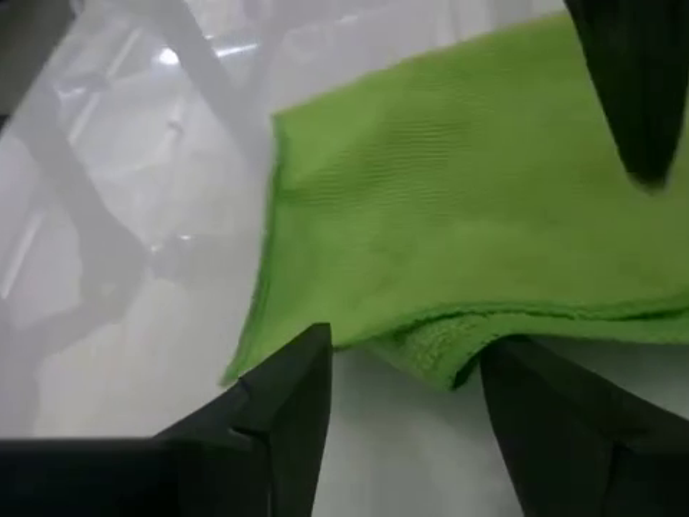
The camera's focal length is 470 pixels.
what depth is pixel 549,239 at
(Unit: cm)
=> 14.2 centimeters.
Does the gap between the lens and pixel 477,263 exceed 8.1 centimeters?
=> Yes.
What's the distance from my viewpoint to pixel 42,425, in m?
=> 0.171 meters.
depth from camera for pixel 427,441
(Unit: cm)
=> 12.5 centimeters.
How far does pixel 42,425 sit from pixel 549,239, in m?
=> 0.186 meters.
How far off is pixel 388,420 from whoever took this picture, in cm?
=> 13.2 centimeters.
